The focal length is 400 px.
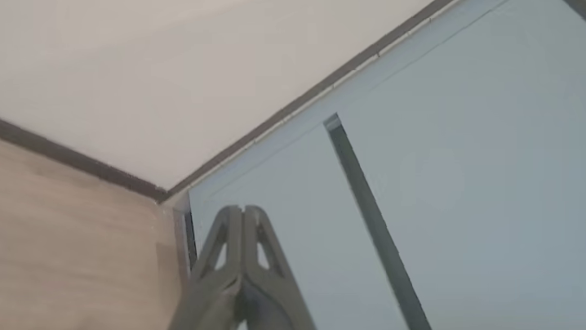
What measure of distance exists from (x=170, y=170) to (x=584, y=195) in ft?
2.68

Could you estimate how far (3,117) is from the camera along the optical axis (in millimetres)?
752

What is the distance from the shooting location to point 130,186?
97.2 cm

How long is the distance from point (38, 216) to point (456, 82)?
2.536ft

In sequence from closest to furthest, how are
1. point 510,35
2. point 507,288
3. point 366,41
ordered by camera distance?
point 507,288 < point 510,35 < point 366,41

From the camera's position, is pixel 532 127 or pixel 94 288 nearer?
pixel 532 127

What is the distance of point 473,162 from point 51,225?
2.444 ft

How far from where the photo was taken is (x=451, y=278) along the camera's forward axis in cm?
54.0

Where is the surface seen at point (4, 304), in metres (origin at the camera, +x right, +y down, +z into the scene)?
(-0.457, 0.222, 0.585)

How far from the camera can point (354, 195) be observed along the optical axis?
26.52 inches

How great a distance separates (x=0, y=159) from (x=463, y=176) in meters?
0.81

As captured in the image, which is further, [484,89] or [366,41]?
[366,41]

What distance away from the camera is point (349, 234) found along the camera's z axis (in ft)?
2.14

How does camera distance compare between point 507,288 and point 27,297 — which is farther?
point 27,297

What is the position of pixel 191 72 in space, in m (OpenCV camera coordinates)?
(-0.198, -0.180, 0.768)

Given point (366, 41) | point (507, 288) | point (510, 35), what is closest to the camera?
point (507, 288)

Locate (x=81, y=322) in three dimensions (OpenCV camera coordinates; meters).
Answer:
(-0.379, 0.282, 0.678)

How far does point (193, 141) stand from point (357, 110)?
0.40 meters

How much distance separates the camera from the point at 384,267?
59.9 cm

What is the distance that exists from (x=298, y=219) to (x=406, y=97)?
0.28 metres

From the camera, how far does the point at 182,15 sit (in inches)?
26.69

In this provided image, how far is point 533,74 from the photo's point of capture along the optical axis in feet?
1.88

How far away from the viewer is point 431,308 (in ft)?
1.78
